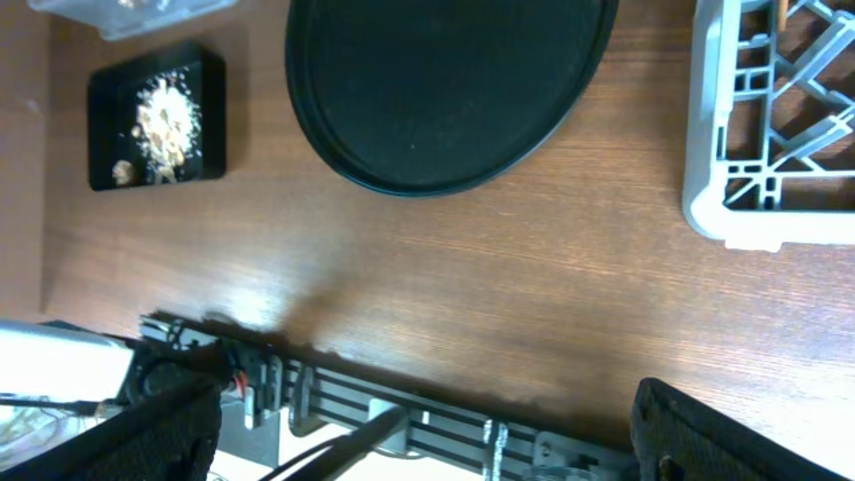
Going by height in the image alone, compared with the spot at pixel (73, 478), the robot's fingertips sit higher.
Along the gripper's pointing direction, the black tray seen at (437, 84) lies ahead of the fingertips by 400 millimetres.
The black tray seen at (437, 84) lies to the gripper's right.
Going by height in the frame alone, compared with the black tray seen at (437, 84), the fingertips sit lower.
